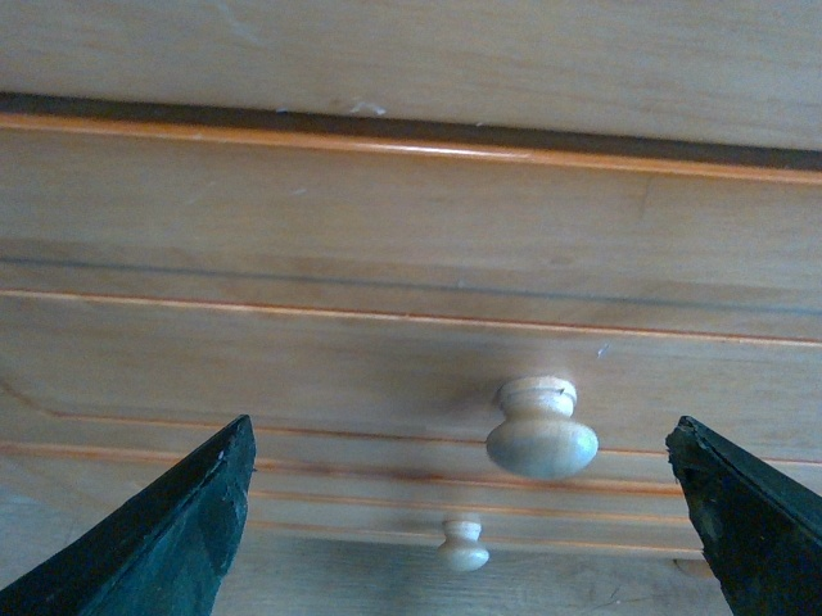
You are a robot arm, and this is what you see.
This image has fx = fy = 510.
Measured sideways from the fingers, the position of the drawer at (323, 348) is 1 in left.
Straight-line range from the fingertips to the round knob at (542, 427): 1 in.
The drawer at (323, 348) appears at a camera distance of 4 in.
